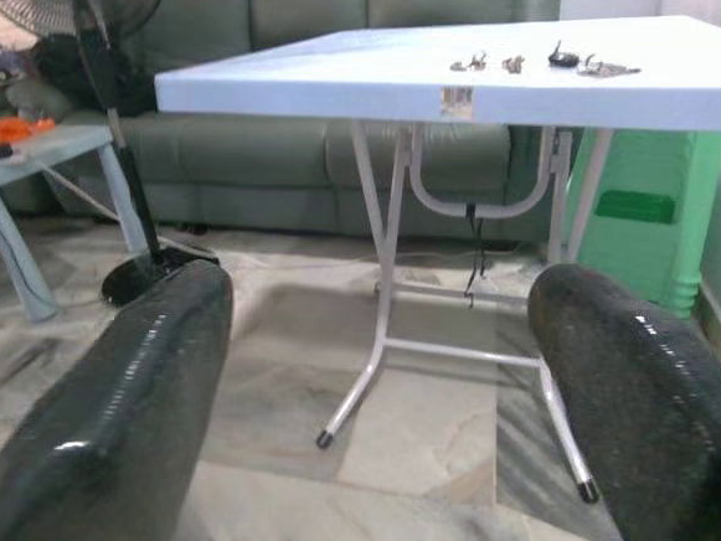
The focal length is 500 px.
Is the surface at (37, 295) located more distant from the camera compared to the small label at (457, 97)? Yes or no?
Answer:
Yes.
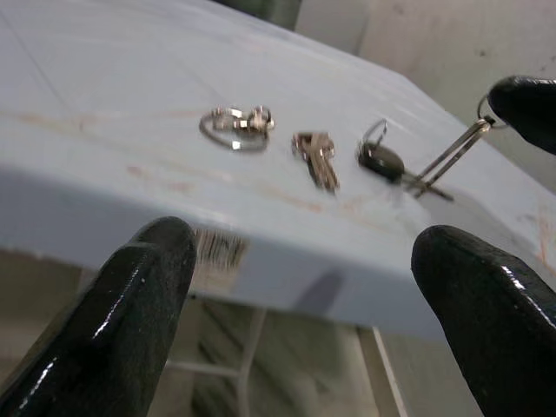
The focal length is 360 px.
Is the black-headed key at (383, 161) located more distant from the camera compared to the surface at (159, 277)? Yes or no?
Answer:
Yes.
